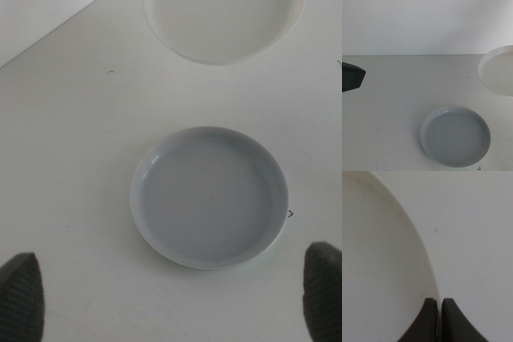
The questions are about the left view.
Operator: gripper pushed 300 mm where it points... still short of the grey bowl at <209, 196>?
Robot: Yes.
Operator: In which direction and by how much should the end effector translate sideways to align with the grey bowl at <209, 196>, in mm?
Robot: right by 54
